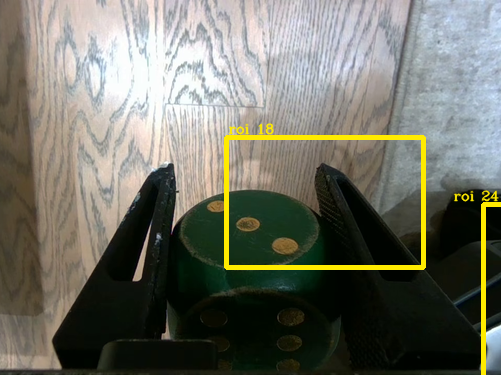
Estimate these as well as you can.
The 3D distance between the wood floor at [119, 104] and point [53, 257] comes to 26 centimeters.
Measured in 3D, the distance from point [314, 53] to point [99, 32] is 27 centimeters.
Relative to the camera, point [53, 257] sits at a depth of 50 centimeters.
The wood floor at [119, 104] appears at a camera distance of 43 centimeters.
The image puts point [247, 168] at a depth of 48 centimeters.
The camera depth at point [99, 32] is 40 centimeters.
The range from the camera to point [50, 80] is 41 centimeters.
